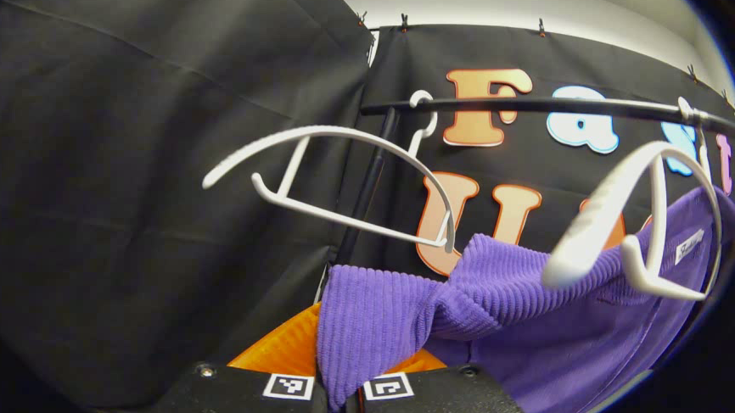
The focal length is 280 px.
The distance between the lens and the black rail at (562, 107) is 20.3 cm.
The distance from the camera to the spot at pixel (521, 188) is 63.3 cm.
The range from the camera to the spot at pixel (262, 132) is 62.7 cm.
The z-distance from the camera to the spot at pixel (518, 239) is 62.1 cm.
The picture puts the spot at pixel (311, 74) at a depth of 72.3 cm.
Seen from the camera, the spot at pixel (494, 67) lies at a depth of 71.2 cm.
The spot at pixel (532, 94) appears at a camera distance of 64.3 cm.
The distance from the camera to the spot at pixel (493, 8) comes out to 131.2 cm.
